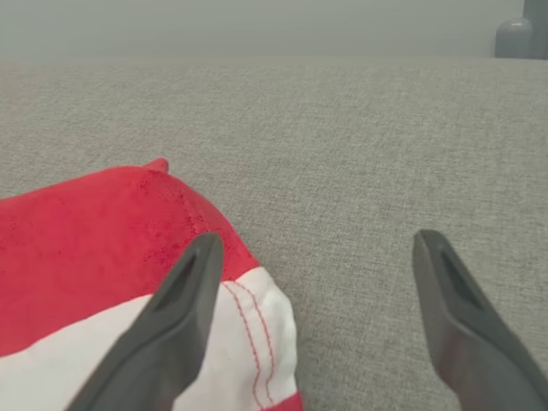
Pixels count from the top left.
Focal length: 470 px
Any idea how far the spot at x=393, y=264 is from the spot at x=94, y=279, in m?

0.102 m

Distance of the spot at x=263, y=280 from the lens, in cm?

14.5 cm

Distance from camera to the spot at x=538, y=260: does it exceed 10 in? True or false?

False

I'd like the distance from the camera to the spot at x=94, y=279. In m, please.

0.133 m

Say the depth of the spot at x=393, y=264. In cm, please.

17.3 cm

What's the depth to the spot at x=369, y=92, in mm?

266 mm

